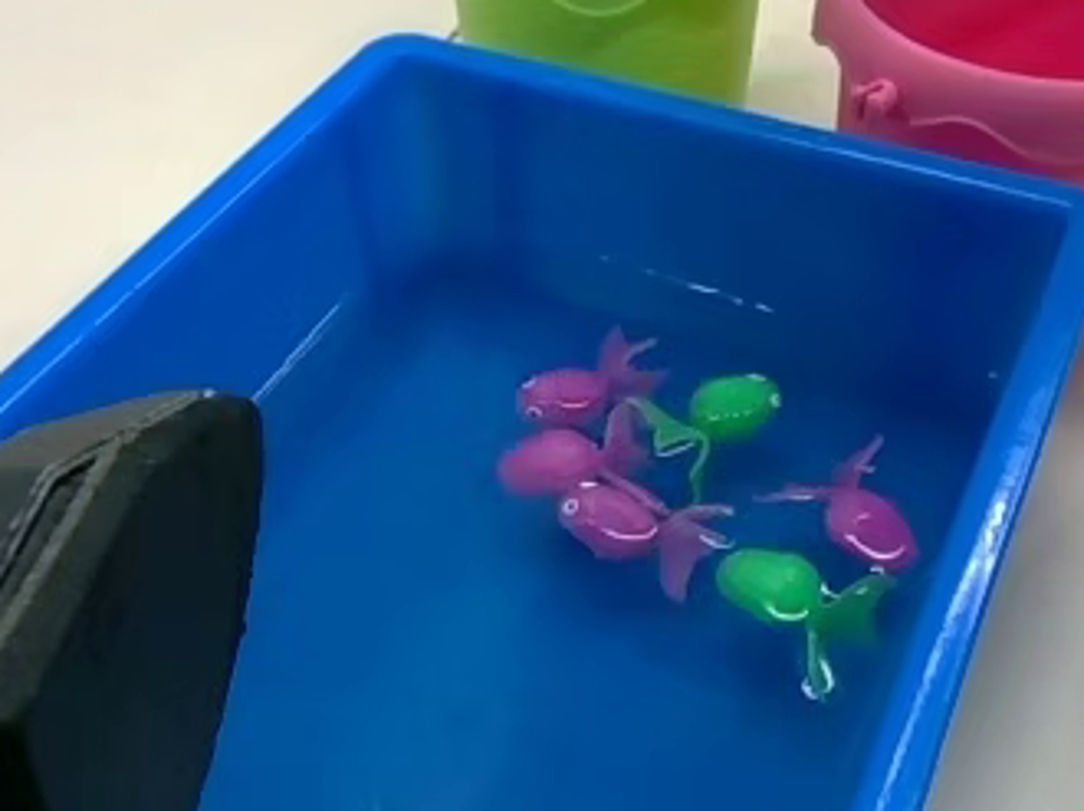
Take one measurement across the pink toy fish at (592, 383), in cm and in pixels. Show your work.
Physical size ≈ 3.4 cm
Endpoints: (532, 419), (637, 357)
Size in the image = √((637 - 532)² + (419 - 357)²) = 122 px
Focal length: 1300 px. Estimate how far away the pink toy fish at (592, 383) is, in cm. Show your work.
Depth = focal length · physical size / size in the image = 1300 · 3.4 / 122 = 36.2 cm
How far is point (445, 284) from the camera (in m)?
0.368
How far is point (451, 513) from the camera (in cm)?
32.4
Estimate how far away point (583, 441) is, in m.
0.323
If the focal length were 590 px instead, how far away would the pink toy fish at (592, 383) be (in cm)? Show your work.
Depth = focal length · physical size / size in the image = 590 · 3.4 / 122 = 16.4 cm
